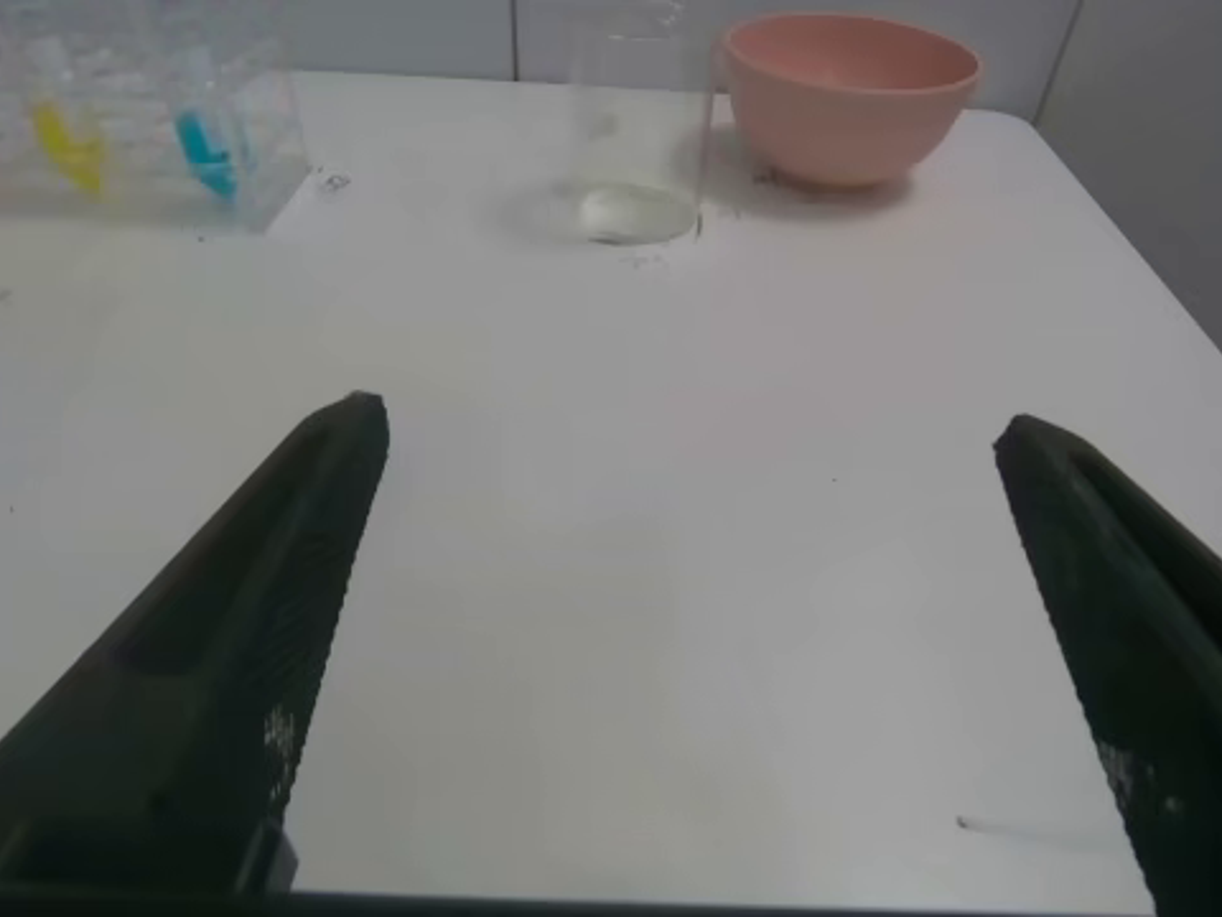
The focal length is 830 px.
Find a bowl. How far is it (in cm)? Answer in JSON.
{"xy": [828, 62], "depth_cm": 54.3}
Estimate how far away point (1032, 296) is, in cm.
43.0
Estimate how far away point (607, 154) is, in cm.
42.2
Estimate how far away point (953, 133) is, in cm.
59.2
